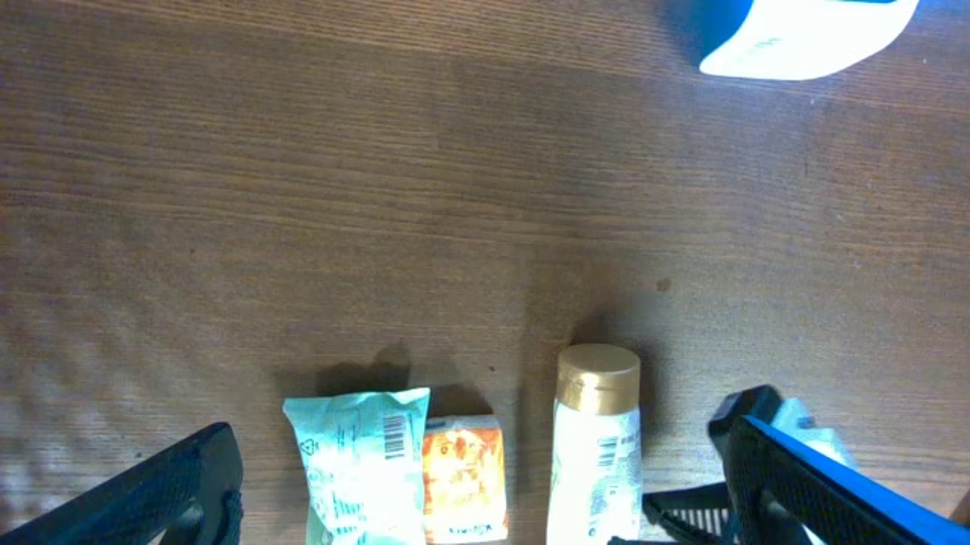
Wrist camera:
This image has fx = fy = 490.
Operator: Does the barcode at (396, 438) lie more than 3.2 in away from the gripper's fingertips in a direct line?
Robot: Yes
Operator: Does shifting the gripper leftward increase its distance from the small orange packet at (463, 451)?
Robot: No
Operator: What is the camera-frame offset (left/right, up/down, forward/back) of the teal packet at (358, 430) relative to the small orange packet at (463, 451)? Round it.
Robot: Left 2 in, up 1 in, back 1 in
